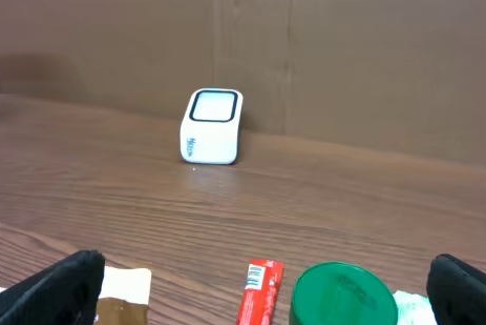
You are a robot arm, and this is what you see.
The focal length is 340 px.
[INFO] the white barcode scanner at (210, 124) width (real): 9.0 cm
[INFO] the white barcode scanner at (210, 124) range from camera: 52.9 cm
